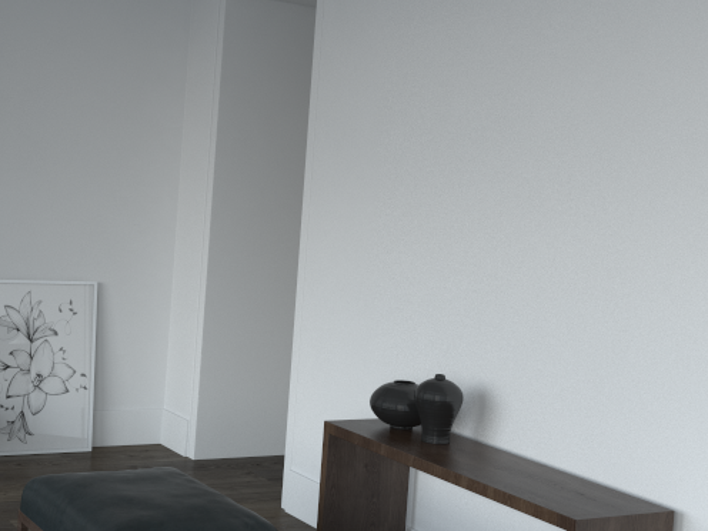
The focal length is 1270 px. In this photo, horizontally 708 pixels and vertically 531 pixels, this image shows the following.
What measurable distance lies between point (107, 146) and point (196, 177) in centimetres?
50

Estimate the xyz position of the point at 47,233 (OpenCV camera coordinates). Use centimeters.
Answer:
(-159, -17, 650)

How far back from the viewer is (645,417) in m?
3.93

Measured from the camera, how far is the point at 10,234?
639 centimetres

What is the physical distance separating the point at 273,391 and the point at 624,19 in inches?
135

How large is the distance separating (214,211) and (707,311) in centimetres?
334

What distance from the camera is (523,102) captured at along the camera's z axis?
445cm

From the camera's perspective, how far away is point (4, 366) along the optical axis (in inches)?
251

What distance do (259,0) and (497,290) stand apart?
270 centimetres

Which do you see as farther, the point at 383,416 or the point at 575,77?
the point at 383,416

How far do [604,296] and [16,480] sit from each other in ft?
10.3

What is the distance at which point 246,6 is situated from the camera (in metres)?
6.54

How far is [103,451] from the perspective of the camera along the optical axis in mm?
6649

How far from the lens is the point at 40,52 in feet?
20.9

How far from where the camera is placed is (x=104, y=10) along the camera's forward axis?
6543mm

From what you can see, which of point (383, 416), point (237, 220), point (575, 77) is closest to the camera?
point (575, 77)

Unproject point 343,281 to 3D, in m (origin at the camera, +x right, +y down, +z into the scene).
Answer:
(-0.05, 0.07, 5.42)

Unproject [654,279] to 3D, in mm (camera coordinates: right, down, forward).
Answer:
(913, 39, 3911)

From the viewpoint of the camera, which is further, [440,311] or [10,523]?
[10,523]

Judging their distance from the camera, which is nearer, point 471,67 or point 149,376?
point 471,67

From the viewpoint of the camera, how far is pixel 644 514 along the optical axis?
370cm

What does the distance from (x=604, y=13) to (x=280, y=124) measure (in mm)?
2867

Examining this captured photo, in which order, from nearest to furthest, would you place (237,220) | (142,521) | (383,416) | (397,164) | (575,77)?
1. (142,521)
2. (575,77)
3. (383,416)
4. (397,164)
5. (237,220)
